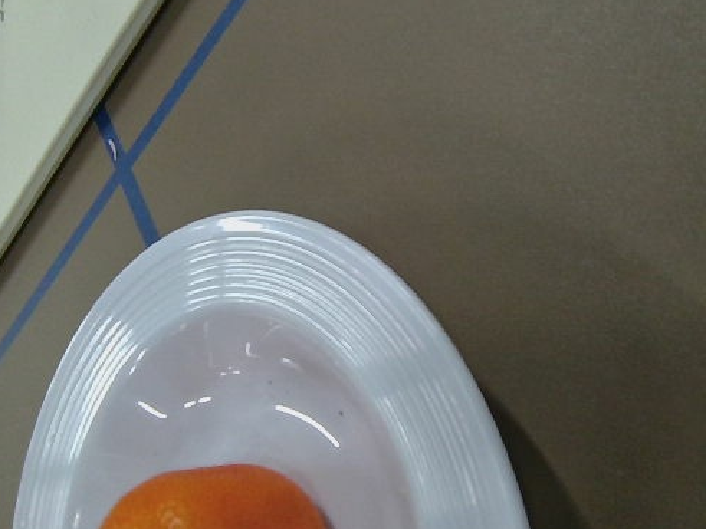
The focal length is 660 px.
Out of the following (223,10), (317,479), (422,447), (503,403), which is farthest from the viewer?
(223,10)

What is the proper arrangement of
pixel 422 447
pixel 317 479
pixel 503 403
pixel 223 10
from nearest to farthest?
pixel 422 447
pixel 503 403
pixel 317 479
pixel 223 10

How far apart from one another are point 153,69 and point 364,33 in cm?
13.8

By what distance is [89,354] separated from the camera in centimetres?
25.3

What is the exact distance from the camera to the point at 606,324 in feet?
0.54

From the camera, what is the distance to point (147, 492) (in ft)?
0.61

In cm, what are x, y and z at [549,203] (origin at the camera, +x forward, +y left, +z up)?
(18.2, -5.4, 1.7)

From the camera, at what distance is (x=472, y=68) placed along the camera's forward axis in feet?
0.68

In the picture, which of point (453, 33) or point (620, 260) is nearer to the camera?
point (620, 260)

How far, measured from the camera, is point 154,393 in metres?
0.24

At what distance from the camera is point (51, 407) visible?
0.858 feet

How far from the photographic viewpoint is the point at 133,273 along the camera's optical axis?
0.24 meters

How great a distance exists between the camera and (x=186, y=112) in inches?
12.05

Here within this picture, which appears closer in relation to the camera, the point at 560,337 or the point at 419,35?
the point at 560,337

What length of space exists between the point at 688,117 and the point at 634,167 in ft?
0.06

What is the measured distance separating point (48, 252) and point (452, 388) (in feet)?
0.96

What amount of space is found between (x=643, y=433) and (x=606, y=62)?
0.320 feet

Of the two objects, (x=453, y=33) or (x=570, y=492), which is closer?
(x=570, y=492)

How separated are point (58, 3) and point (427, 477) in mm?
394

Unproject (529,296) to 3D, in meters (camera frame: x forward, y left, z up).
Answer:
(0.181, -0.048, -0.009)

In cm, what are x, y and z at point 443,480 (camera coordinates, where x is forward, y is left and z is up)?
(14.9, -2.0, -4.9)

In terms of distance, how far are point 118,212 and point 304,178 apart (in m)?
0.13

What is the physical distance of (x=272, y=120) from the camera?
10.46 inches
